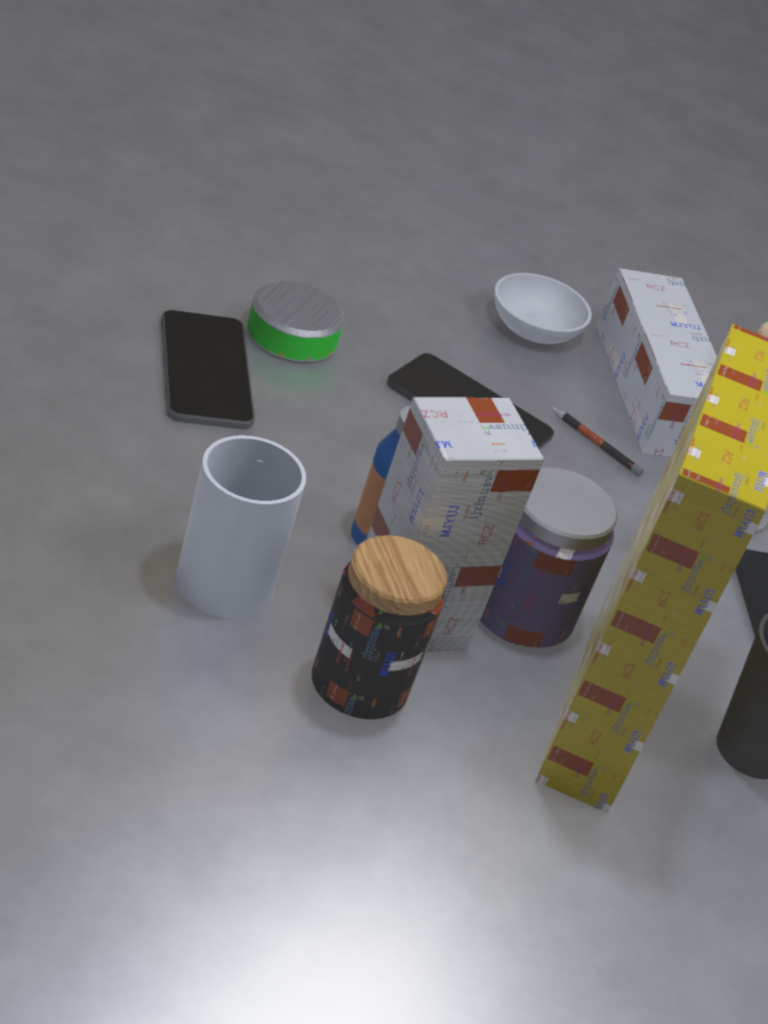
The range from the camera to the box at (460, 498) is 1.15 m.
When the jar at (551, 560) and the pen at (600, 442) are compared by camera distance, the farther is the pen.
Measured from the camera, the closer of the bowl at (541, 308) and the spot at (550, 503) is the spot at (550, 503).
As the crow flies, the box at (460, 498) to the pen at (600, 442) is 0.39 m.
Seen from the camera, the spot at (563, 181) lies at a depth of 1.90 m.
